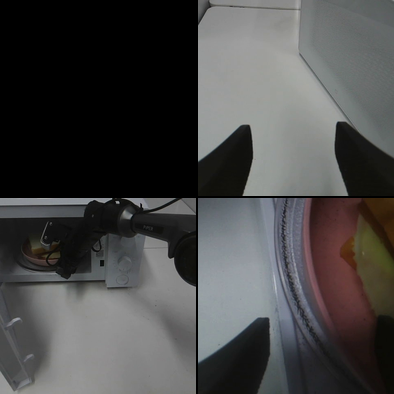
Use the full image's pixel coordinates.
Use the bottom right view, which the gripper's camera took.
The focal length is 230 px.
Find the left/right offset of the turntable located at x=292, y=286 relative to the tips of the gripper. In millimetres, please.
Left: 17 mm
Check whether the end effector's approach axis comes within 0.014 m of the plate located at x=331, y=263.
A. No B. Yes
A
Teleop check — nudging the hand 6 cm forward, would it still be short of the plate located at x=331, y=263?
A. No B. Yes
A
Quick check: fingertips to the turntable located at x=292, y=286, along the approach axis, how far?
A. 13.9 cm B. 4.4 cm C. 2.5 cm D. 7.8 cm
C
